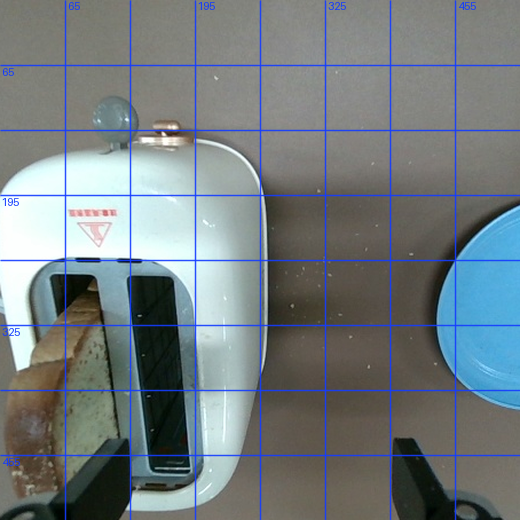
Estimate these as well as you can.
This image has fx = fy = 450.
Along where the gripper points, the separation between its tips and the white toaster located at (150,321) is 4.0 inches.
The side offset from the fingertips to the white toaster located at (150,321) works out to 2.9 inches to the left.
